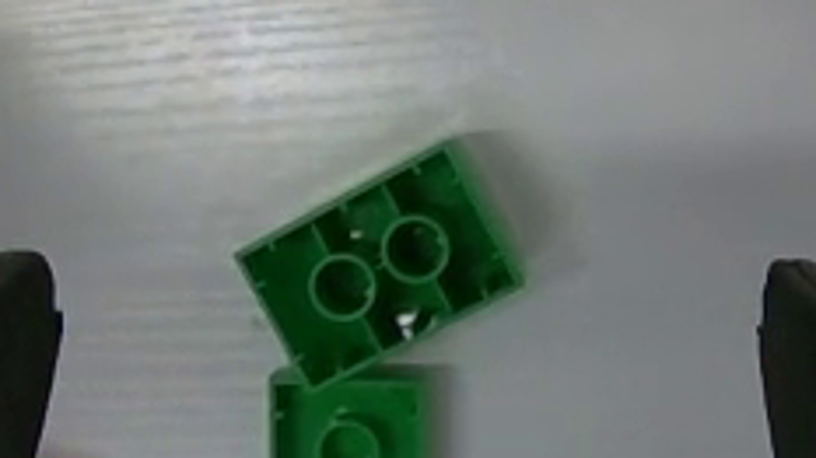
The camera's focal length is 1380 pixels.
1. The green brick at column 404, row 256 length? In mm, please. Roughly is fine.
48
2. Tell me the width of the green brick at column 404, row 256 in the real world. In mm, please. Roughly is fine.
31
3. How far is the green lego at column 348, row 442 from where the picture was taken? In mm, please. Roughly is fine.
279
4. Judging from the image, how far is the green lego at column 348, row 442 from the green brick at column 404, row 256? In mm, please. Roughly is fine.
42
